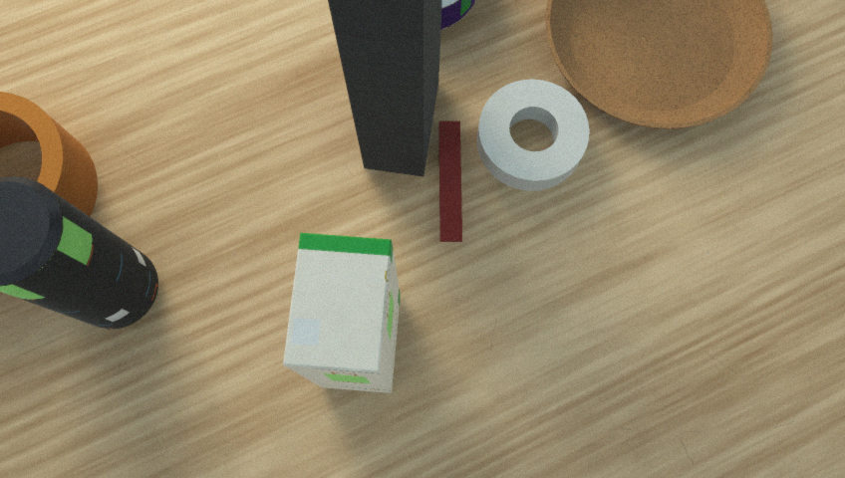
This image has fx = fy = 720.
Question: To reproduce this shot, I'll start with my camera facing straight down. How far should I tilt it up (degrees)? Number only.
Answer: 16

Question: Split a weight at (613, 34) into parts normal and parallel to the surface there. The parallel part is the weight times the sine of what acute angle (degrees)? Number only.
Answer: 0

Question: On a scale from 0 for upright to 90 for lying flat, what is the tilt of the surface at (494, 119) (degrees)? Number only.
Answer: 90

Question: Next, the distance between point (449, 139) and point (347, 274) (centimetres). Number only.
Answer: 18.2

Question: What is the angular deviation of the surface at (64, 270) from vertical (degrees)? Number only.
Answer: 0

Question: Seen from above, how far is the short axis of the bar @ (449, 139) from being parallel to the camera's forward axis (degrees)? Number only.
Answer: 90

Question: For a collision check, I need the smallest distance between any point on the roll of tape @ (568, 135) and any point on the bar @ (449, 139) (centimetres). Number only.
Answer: 1.1

